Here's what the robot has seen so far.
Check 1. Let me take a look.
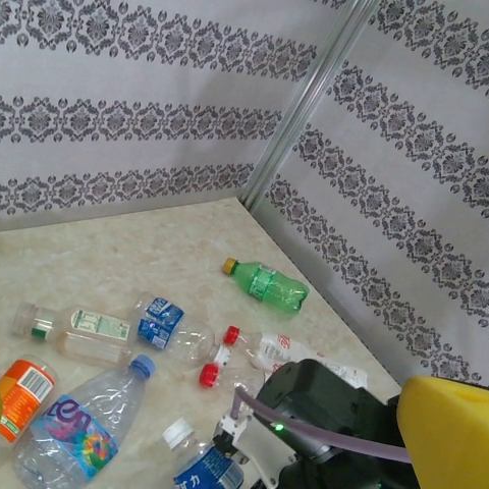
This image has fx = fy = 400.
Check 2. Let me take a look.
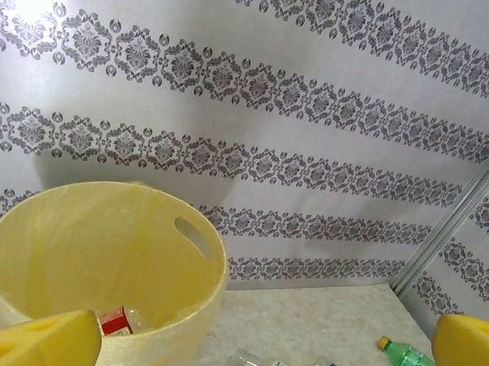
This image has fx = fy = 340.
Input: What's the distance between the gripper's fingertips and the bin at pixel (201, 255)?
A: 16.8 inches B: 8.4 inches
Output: A
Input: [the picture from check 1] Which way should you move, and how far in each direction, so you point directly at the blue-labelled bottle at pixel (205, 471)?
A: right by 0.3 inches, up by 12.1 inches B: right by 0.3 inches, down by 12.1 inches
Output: B
